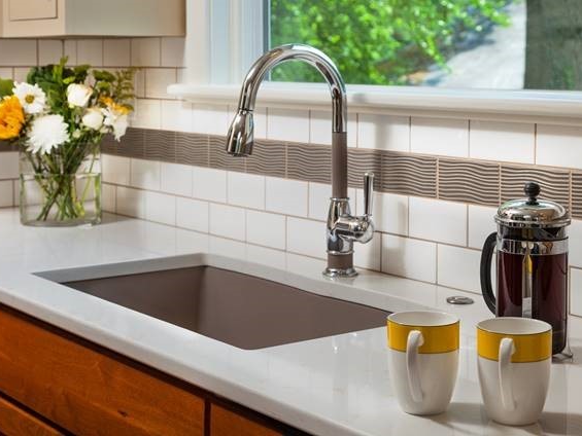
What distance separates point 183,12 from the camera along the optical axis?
8.68 ft

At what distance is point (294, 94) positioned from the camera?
2217 mm

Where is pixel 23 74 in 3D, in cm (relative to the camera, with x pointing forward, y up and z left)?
(307, 42, 78)

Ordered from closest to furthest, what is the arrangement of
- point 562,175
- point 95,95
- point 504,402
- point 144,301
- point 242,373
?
1. point 504,402
2. point 242,373
3. point 562,175
4. point 144,301
5. point 95,95

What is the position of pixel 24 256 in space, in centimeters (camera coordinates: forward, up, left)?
(225, -8, 57)

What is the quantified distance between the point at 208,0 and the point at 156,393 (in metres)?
1.27

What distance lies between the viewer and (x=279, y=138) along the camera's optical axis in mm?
2355

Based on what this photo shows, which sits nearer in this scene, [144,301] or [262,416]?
[262,416]

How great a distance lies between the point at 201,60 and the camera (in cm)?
258

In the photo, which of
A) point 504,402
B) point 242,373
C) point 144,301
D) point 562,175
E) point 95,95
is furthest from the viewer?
point 95,95

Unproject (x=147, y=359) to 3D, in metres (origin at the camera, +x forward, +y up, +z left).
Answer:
(1.53, -0.21, 0.21)

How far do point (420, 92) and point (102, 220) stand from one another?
43.8 inches

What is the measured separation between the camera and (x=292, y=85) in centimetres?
246

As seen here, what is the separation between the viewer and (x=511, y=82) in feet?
13.3

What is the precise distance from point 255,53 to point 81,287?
80 cm

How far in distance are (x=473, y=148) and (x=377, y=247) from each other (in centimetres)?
33

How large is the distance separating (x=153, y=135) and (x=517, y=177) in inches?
49.2

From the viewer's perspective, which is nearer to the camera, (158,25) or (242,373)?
(242,373)

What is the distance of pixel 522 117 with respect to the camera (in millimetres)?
1771

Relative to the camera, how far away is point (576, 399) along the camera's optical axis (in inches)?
50.3

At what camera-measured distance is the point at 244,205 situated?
2487mm

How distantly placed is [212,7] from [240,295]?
760 millimetres

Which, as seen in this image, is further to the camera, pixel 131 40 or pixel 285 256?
pixel 131 40
